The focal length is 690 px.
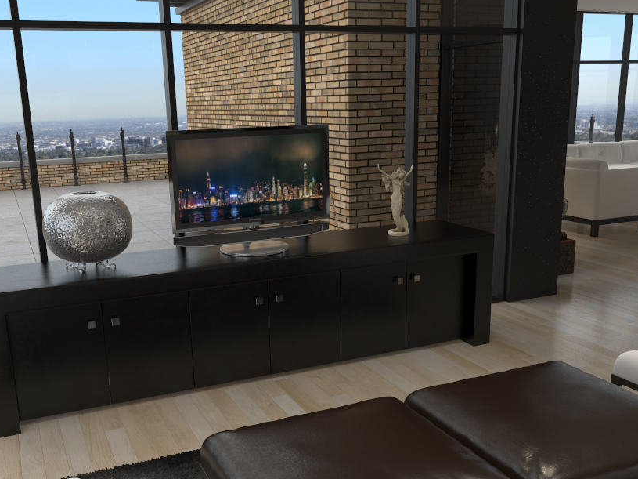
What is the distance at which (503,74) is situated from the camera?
523 centimetres

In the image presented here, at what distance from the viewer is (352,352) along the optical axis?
13.9 ft

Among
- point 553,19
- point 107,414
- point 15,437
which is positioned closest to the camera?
point 15,437

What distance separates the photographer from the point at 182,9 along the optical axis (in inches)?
164

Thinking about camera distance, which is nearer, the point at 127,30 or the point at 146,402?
the point at 146,402

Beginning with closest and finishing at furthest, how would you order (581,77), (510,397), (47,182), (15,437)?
(510,397) < (15,437) < (47,182) < (581,77)

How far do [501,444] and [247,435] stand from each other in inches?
33.9

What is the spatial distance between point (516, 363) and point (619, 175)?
457 centimetres

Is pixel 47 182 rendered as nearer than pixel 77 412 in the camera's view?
No

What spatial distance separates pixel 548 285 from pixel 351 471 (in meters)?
3.99

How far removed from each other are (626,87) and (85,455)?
1039cm

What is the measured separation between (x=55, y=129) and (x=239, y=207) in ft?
3.75

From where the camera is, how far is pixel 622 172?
7.99 metres

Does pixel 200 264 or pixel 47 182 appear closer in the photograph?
pixel 200 264

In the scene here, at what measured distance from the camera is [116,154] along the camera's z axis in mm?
4127

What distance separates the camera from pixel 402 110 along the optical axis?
16.1 feet

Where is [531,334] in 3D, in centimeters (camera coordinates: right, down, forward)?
(145, 65, 475)

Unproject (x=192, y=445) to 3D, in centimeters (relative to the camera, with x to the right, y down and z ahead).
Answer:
(-60, 99, 324)

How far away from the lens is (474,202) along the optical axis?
209 inches

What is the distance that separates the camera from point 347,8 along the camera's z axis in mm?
4611

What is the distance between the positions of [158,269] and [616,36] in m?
9.55

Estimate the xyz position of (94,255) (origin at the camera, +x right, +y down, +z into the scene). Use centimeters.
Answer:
(-116, 8, 352)

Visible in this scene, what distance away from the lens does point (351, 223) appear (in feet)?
16.0
